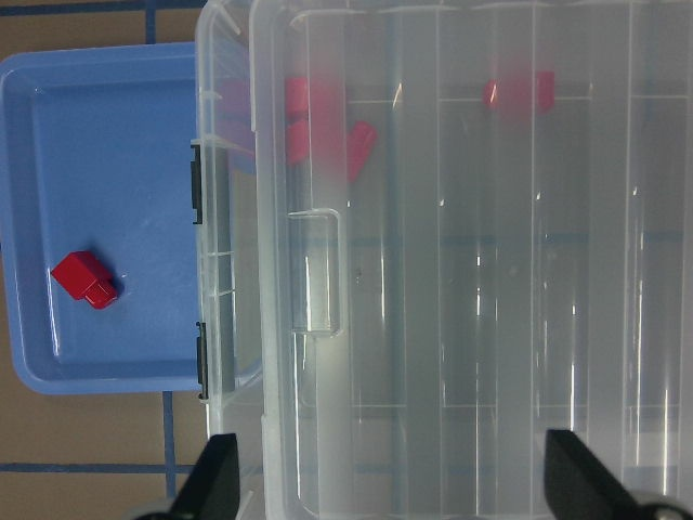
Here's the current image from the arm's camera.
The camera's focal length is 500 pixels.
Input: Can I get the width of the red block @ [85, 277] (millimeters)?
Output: 60 mm
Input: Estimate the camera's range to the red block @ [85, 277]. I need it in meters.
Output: 0.479 m
